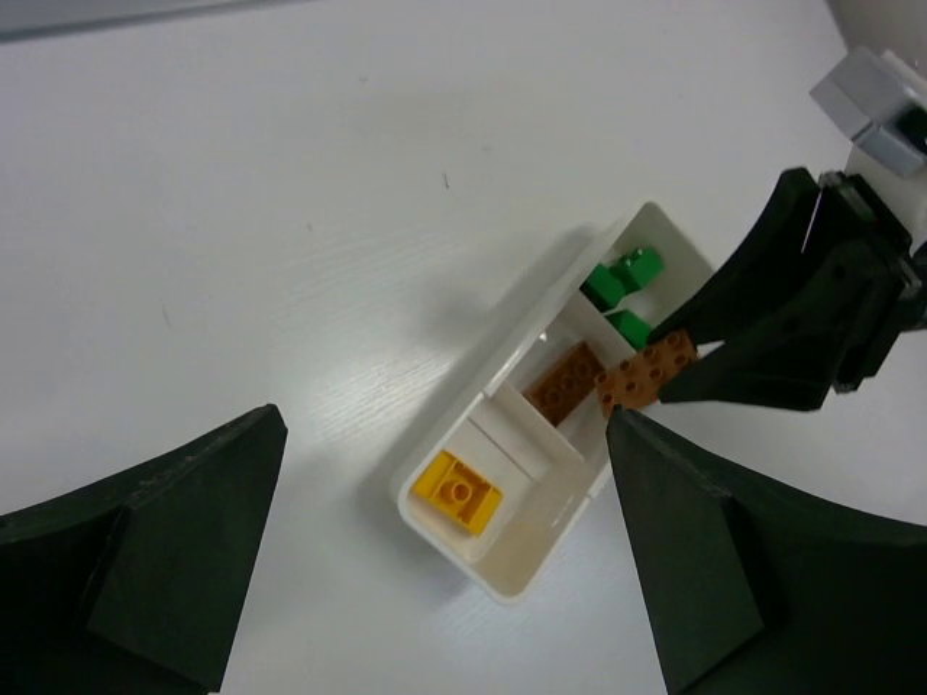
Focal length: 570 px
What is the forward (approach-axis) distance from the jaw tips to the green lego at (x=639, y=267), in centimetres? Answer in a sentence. The along-axis distance from the fingertips to the green lego at (x=639, y=267) works out to 23.4 cm.
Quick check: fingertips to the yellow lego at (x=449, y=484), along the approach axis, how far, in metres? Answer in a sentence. Only counting the approach direction, the yellow lego at (x=449, y=484) is forward of the fingertip plane by 0.080 m.
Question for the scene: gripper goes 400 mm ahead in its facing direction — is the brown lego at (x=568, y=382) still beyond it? No.
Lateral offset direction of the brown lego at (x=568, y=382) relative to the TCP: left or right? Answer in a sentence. For alignment with the brown lego at (x=568, y=382), the direction of travel is right.
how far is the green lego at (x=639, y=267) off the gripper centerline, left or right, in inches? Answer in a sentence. Taken left-right from the claw, the green lego at (x=639, y=267) is located 5.3 in right.
